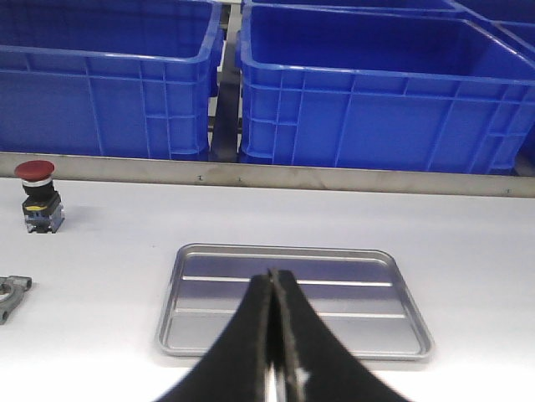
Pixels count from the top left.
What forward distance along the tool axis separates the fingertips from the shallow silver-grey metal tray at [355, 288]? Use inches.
That'd be 10.4 in.
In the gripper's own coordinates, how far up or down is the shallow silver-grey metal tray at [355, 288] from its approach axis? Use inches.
It's 6.7 in down.
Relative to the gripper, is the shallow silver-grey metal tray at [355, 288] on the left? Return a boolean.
False
